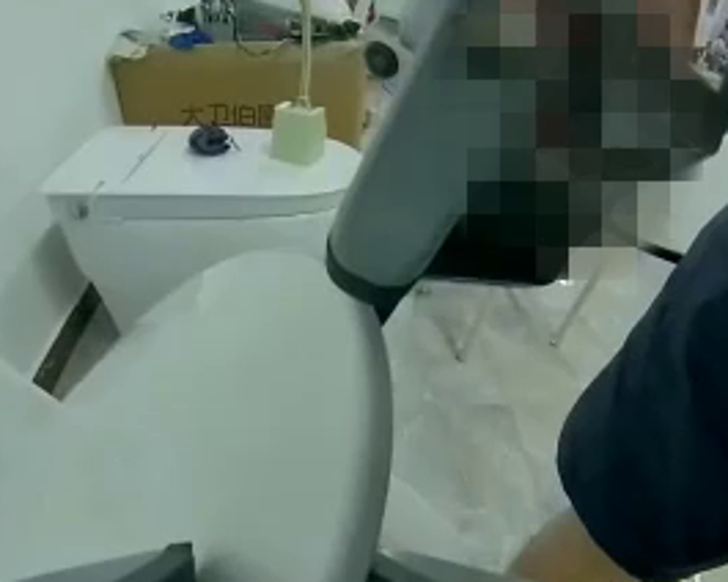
I want to know how far the spot at pixel <399, 350> is from the camera. Report lengths in m. A rough figure will do. Digits only.

1.16

what's the real distance the spot at pixel <234, 67> to the spot at pixel <94, 34>
Report lengths in m. A rough figure will do. Digits only.

0.46

What's the depth to the spot at pixel <61, 124>? Report lengths in m. A rough figure will do. Digits only.

0.92

Check: the spot at pixel <240, 50> nearer than 0.52 m to camera?

no

